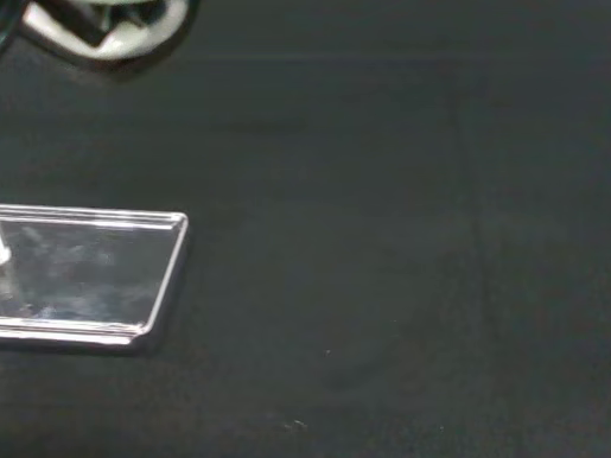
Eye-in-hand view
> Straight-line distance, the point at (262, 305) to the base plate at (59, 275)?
I get 119 mm.
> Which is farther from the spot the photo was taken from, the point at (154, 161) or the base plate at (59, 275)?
the point at (154, 161)
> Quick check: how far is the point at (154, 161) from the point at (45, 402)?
I'd say 201 mm.
